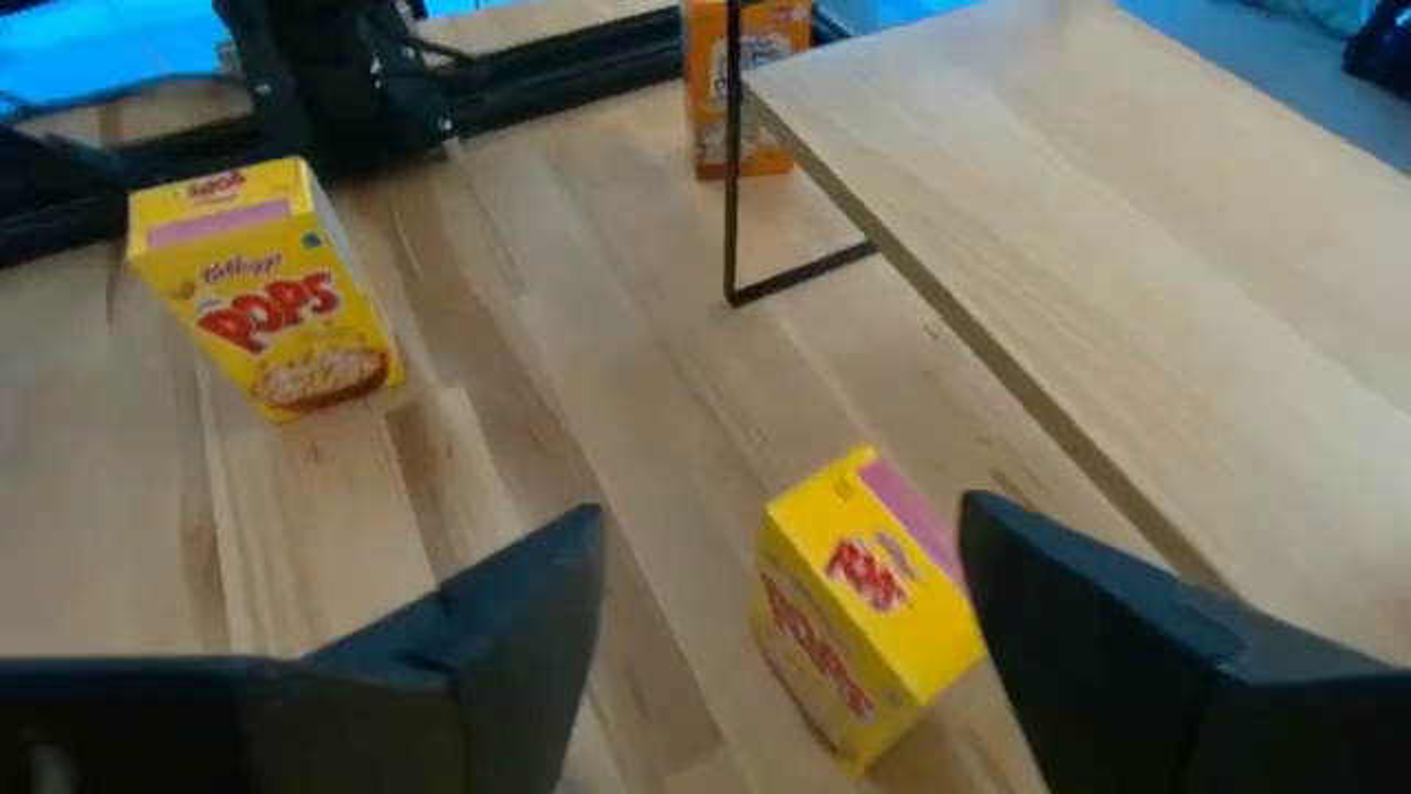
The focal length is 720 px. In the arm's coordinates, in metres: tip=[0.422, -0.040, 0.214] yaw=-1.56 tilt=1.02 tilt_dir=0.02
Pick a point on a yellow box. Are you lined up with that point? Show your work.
Yellow box: at (865, 601)
Going straight down, the gripper lands at: (755, 781)
Gap right in the picture ≈ 0.029 m
Gap up in the picture ≈ 0.026 m
Picture right, in the arm's axes = (cos(yaw), sin(yaw)) = (cos(-1.56), sin(-1.56)) = (0.011, -1.000)
Picture up, in the arm's axes = (-sin(yaw), cos(yaw)) = (1.000, 0.011)
Move = gap right × picture right + gap up × picture up = 0.029 × (0.011, -1.000) + 0.026 × (1.000, 0.011) = (0.026, -0.029) m
Goal = tip + move = (0.422, -0.040) + (0.026, -0.029) = (0.448, -0.069) m
Distance to move = √(0.026² + (-0.029)²) = 0.039 m
Lined up (within 0.02 m)? 0.039 ≥ 0.02, so no
